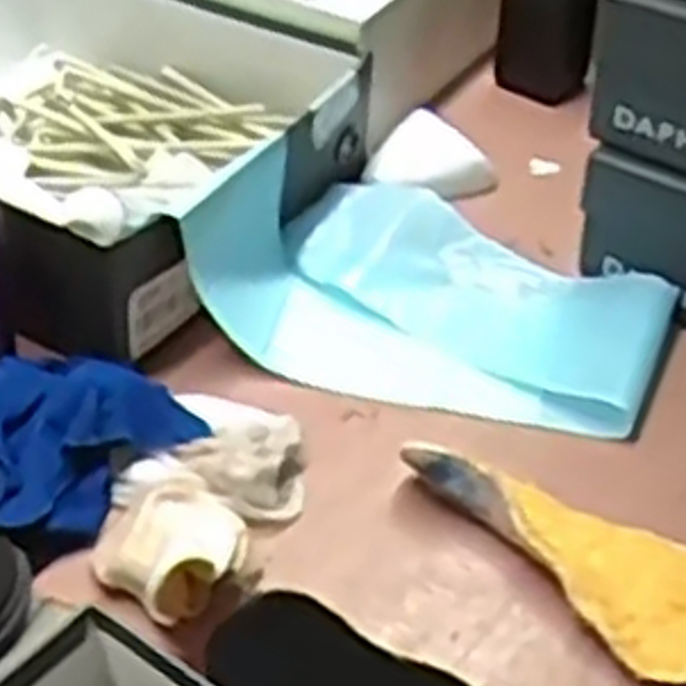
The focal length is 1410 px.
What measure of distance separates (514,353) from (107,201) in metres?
0.236

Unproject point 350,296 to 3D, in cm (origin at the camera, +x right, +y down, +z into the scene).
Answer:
(0.4, -2.7, 82.2)

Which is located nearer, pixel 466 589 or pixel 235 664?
pixel 235 664

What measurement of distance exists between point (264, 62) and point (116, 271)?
0.790 feet

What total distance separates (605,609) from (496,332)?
18.6cm

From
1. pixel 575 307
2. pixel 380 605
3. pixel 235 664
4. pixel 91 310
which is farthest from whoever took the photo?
pixel 575 307

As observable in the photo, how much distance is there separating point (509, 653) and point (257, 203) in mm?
292

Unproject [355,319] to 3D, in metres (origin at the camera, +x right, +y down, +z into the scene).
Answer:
(0.007, -0.014, 0.826)

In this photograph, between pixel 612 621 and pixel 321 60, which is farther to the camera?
pixel 321 60

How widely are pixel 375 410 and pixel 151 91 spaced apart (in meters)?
0.312

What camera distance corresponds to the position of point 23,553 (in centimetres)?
65.6

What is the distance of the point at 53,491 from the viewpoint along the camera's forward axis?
2.226 feet

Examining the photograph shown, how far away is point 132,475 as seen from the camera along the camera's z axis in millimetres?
720

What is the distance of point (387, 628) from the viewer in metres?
0.666

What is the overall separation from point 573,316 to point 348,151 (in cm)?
17.3

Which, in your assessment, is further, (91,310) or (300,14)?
(300,14)

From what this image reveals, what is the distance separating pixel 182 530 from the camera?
2.147 feet

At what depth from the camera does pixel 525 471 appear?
2.383 feet

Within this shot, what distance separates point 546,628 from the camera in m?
0.677

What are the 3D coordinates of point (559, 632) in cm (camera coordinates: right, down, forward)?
(10.0, 13.4, 67.5)

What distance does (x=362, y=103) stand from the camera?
87.2cm

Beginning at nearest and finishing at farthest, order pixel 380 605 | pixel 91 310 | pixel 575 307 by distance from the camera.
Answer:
pixel 380 605 < pixel 91 310 < pixel 575 307

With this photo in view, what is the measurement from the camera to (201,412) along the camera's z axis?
2.495 ft
